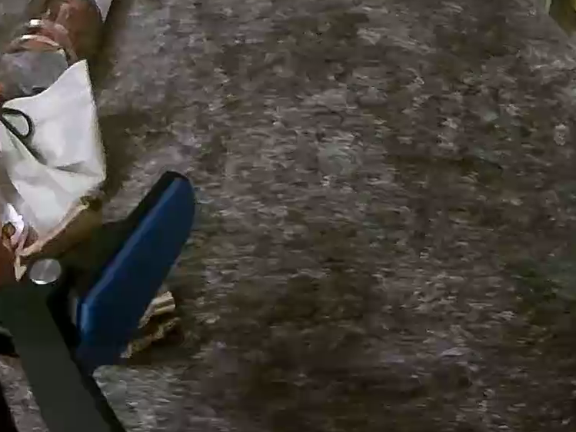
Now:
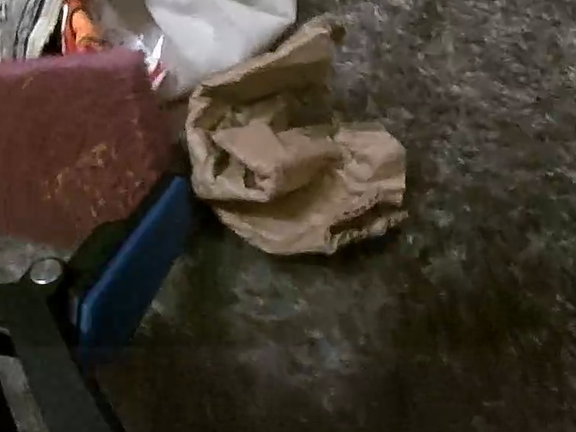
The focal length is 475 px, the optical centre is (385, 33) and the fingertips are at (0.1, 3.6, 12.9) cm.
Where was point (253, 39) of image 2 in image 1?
[77, 198]
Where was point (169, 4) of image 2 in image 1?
[23, 178]
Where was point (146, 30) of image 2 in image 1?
[13, 198]
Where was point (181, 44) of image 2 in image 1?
[33, 208]
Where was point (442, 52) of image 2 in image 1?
[220, 181]
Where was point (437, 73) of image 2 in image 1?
[213, 201]
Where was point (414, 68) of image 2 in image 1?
[196, 199]
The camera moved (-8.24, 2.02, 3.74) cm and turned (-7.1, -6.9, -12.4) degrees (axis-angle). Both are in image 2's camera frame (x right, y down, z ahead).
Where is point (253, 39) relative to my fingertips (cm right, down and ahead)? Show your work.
Match in image 1: (77, 198)
Lens distortion: too large to triangulate
Depth ≈ 15.7 cm
Right of the camera = (x - centre x) · depth / focal length = (253 - 385) · 15.7 / 475 = -4.4 cm
Down from the camera = (y - centre y) · depth / focal length = (39 - 33) · 15.7 / 475 = 0.2 cm
From the fingertips = (right, down, depth) - fingertips = (-4.4, 0.2, 15.7) - (0.1, 3.6, 12.9) = (-4.5, -3.4, 2.8) cm
Between the fingers? no
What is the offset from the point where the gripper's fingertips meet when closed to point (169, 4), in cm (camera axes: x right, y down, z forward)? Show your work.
Match in image 1: (23, 178)
Lens distortion: too large to triangulate
Depth ≈ 15.7 cm
Right of the camera ≈ -7.7 cm
Down from the camera ≈ -1.0 cm
From the fingertips = (right, down, depth) - fingertips = (-7.7, -1.0, 15.7) - (0.1, 3.6, 12.9) = (-7.8, -4.6, 2.8) cm
Between the fingers? no
